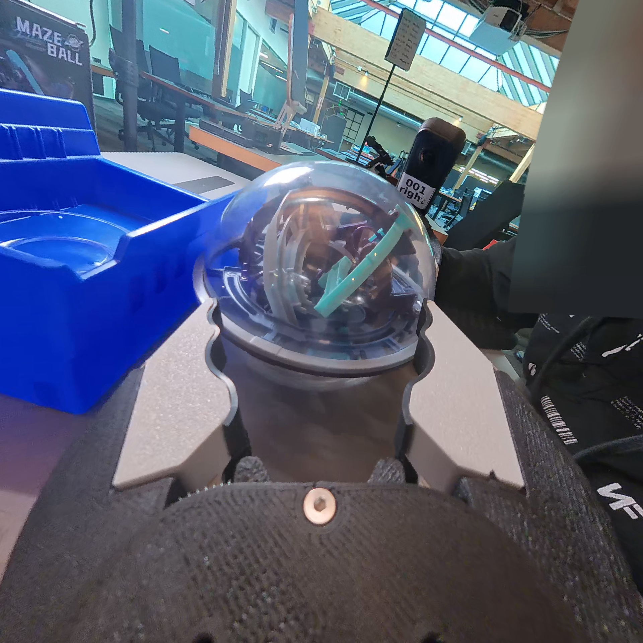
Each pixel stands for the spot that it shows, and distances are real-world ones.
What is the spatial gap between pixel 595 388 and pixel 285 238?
0.326m

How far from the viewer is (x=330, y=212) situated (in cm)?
13.0

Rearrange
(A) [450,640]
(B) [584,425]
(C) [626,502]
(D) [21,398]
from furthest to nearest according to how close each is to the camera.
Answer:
(B) [584,425]
(C) [626,502]
(D) [21,398]
(A) [450,640]

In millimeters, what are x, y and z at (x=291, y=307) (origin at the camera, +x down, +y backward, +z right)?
(-6, -119, -13)

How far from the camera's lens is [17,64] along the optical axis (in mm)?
255

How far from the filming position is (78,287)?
10.1cm

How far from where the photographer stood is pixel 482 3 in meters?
3.581

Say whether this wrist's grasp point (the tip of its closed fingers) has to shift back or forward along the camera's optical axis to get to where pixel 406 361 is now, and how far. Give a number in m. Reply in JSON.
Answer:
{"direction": "back", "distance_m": 0.025}

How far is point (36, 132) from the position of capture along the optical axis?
25.3 centimetres

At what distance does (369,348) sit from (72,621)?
106 mm

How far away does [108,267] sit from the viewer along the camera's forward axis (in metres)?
0.112

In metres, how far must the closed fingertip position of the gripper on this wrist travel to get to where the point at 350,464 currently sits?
0.115

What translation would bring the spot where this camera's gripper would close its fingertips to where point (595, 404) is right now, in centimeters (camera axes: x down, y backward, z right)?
(9.2, -10.0, 25.7)

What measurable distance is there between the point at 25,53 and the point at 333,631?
46.7 cm

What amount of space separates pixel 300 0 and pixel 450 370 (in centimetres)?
139.0

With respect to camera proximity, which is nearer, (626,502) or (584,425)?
(626,502)

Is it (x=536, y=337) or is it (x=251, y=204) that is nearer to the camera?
(x=251, y=204)

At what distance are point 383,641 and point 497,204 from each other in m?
1.457

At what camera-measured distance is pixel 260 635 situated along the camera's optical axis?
3.7 centimetres

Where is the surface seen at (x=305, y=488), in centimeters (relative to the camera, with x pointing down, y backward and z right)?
(3.3, -5.3, -0.3)

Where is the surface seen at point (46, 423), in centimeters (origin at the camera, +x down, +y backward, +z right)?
(5.3, -14.0, -14.2)

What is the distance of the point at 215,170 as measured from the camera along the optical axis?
2.262 feet

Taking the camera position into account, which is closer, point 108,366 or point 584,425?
point 108,366

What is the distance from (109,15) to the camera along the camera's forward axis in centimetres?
419.5

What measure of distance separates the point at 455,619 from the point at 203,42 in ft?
21.378

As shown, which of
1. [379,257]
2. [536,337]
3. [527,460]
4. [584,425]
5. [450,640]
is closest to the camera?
[450,640]

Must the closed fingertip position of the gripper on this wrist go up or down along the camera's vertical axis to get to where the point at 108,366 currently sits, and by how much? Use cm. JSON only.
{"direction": "down", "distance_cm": 3.9}
